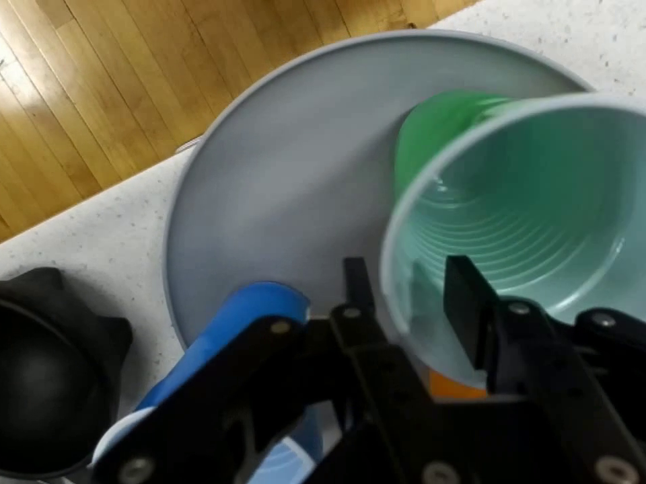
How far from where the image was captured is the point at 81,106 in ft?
3.843

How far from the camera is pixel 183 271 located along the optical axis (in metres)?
0.284

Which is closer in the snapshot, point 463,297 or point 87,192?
point 463,297

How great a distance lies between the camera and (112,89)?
45.17 inches

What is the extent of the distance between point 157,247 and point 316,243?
95 mm

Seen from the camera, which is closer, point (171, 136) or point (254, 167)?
point (254, 167)

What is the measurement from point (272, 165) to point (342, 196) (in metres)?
0.040

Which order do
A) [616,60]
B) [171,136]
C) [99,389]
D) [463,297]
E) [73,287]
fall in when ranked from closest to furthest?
1. [463,297]
2. [616,60]
3. [99,389]
4. [73,287]
5. [171,136]

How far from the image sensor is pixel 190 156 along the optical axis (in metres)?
0.254

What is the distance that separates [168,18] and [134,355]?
0.968 metres

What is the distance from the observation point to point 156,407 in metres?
0.094

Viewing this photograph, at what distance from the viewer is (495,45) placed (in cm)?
23.0

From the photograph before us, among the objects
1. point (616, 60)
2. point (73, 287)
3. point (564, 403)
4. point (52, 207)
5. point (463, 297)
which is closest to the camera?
point (564, 403)

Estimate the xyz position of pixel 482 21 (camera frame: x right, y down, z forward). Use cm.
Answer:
(7.4, -10.2, 23.0)

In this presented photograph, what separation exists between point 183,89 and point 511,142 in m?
1.030

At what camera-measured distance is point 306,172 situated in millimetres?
259

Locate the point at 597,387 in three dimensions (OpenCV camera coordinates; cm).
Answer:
(5.1, 2.7, 9.3)

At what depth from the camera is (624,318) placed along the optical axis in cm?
12.1

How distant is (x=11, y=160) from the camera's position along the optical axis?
1.247 metres

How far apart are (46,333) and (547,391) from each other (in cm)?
28.8

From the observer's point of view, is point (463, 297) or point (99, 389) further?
point (99, 389)

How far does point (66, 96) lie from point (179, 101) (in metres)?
0.278

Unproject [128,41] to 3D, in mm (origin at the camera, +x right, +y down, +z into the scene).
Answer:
(-435, -450, 1100)
